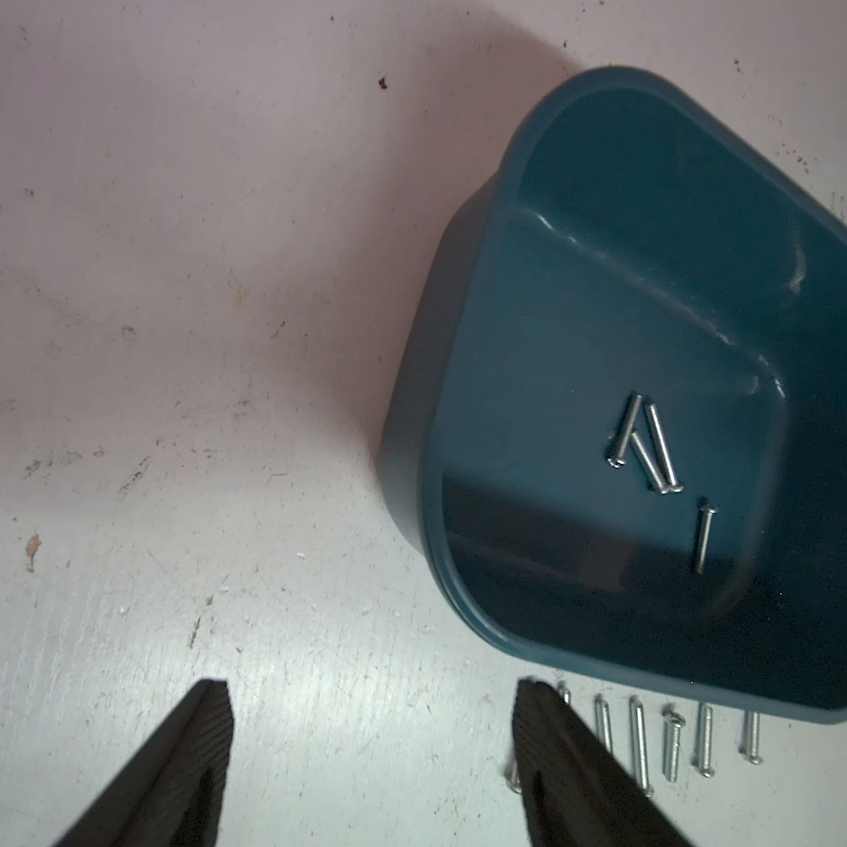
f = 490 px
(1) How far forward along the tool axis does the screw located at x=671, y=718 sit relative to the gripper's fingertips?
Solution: 3.9 in
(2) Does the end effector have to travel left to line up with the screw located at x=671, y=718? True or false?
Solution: False
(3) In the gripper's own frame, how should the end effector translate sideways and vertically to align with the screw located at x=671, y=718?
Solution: 6.1 in to the right / 5.7 in down
